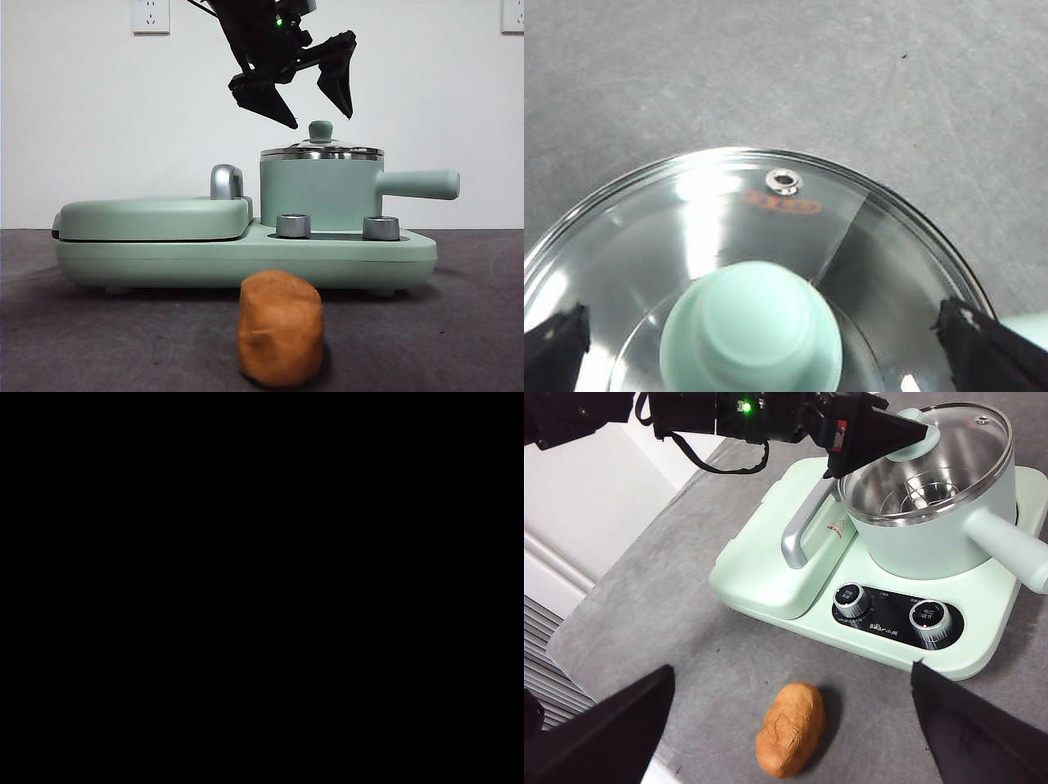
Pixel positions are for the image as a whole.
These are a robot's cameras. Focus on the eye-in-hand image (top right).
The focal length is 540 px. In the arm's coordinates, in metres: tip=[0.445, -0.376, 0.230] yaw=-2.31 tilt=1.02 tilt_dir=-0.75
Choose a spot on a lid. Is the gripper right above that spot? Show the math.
Lid: pixel (721, 247)
Where the gripper would land: (769, 330)
Gap right in the picture ~ -0.017 m
Gap up in the picture ~ 0.055 m
Picture right, in the arm's axes = (cos(yaw), sin(yaw)) = (cos(-2.31), sin(-2.31)) = (-0.674, -0.739)
Picture up, in the arm's axes = (-sin(yaw), cos(yaw)) = (0.739, -0.674)
Move = gap right * picture right + gap up * picture up = -0.017 * (-0.674, -0.739) + 0.055 * (0.739, -0.674) = (0.052, -0.025) m
New position = tip + move = (0.445, -0.376) + (0.052, -0.025) = (0.497, -0.401) m
Distance to move = sqrt(0.052**2 + (-0.025)**2) = 0.058 m
Lined up (within 0.02 m)? 0.058 >= 0.02, so no
